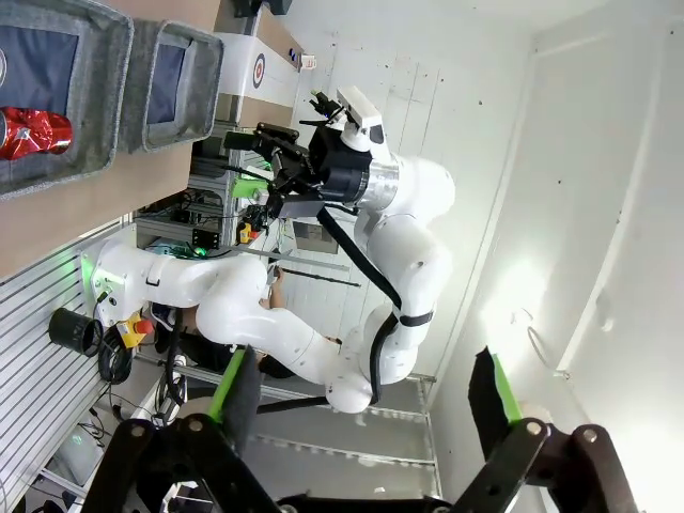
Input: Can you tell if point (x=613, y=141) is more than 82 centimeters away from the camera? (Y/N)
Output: Y
